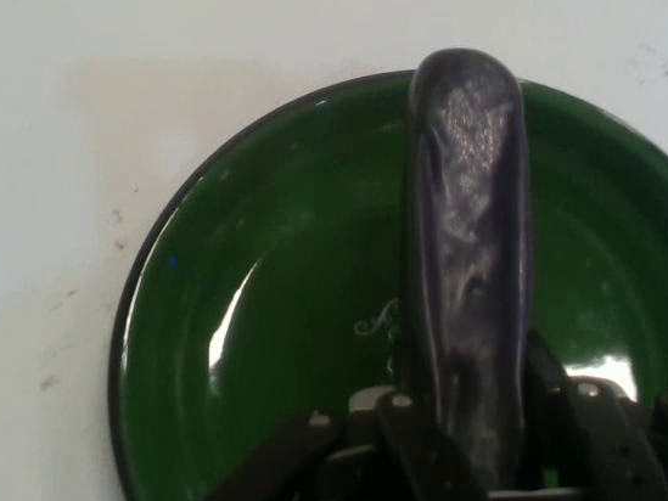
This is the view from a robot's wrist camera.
How much is the distance from the green plate at (x=248, y=324) to the eggplant at (x=464, y=262) (cm)?
13.3
How far into the scene is the green plate at (x=248, y=324), counting from the camera (cm)?
28.5
How much more depth does the spot at pixel (x=396, y=124) have than the spot at pixel (x=330, y=432) (cm)?
16.6
How far back from the lens is the eggplant at (x=464, y=262) (cm)?
17.0
the depth at the spot at pixel (x=628, y=255) (cm)?
28.0
What distance separates the spot at pixel (x=9, y=442) from the camera (cm)?
27.9
